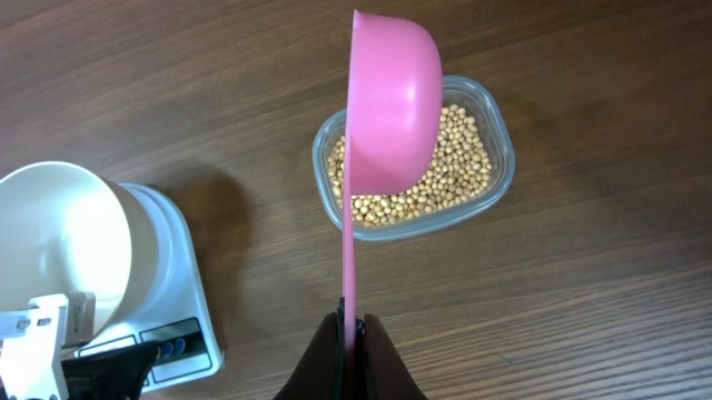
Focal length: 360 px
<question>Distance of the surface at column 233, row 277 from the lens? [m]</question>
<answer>0.383 m</answer>
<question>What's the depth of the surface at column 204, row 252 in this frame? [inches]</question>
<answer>15.4 in</answer>
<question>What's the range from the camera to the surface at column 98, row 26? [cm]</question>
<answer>44.4 cm</answer>
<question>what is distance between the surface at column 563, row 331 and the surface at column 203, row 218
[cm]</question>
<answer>38.0 cm</answer>
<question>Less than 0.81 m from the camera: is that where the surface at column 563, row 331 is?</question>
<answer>yes</answer>
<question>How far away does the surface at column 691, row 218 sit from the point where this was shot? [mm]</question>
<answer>328 mm</answer>
